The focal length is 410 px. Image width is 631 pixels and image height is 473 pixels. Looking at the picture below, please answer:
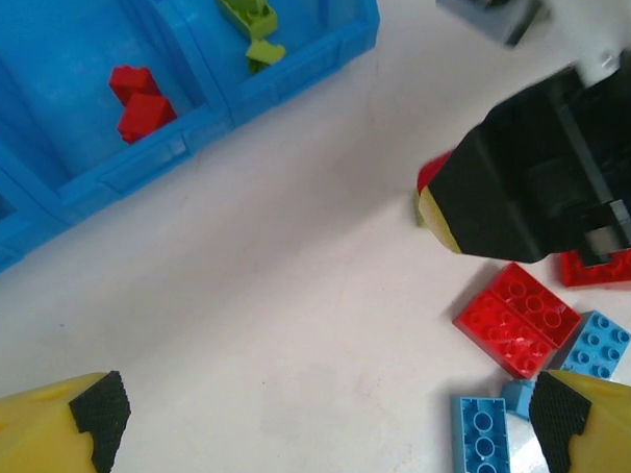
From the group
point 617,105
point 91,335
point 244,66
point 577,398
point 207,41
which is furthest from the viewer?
point 244,66

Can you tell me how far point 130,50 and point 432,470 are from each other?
0.452m

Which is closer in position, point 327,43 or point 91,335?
point 91,335

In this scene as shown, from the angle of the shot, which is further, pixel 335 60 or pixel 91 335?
pixel 335 60

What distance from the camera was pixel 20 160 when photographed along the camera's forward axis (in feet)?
0.884

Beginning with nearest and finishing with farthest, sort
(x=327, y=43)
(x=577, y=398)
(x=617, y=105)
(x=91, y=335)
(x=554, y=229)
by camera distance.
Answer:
(x=577, y=398) < (x=617, y=105) < (x=554, y=229) < (x=91, y=335) < (x=327, y=43)

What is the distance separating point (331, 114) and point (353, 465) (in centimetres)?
29.2

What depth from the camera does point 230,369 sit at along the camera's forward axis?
12.16 inches

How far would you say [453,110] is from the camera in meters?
0.383

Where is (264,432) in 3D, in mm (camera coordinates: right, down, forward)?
(-37, 142, 295)

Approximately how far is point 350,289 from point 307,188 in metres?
0.096

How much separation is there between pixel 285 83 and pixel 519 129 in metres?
0.234

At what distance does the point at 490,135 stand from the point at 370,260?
18.8cm

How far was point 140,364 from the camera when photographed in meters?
0.310

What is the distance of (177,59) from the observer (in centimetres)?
32.0

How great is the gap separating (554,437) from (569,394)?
0.040 feet

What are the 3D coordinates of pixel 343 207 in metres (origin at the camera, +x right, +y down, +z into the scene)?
(0.024, -0.024, 0.351)

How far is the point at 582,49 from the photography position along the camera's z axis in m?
0.135

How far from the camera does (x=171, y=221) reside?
348mm

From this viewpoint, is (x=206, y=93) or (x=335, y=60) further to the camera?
(x=335, y=60)

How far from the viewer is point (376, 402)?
0.987ft

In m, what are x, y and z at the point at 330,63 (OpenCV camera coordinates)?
(0.013, -0.152, 0.359)

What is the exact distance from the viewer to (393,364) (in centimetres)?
30.9
